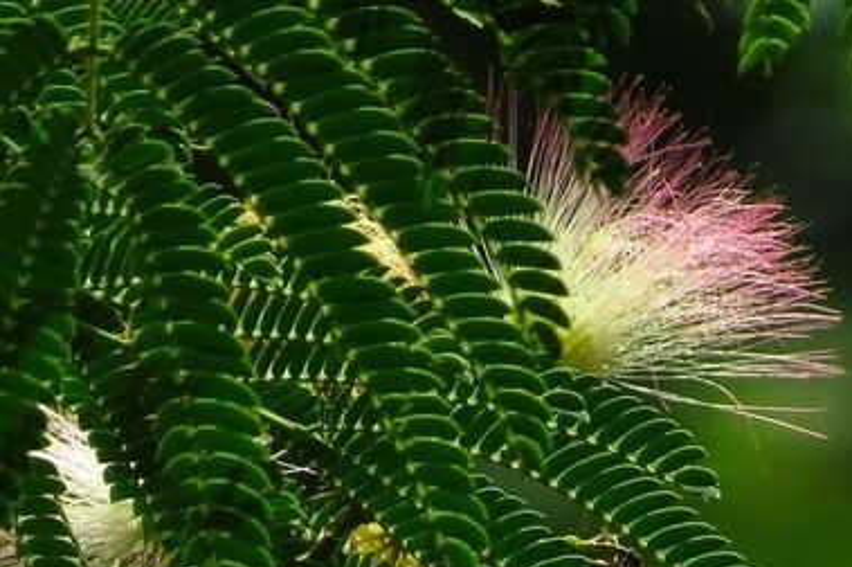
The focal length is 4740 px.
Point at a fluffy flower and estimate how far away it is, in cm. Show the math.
Position in the image: (675, 262)
Opposite edges: (536, 133), (810, 376)
Span in pixels = sqrt((810 - 536)^2 + (376 - 133)^2) = 366 px
True span: about 4.0 cm
Depth = focal length * true span / span in pixels = 4740 * 4.0 / 366 = 51.8 cm
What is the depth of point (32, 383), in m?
0.369
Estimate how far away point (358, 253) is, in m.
0.376
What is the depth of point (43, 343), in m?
0.372
